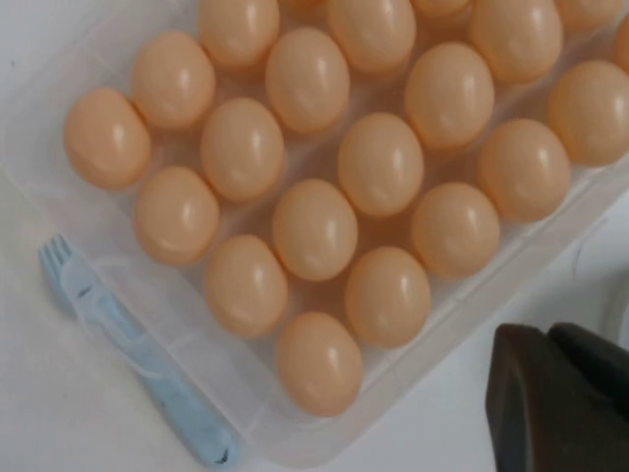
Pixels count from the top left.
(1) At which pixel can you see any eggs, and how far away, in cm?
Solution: (315, 227), 27.3 centimeters
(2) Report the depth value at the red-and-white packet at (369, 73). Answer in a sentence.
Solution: I don't see a red-and-white packet.
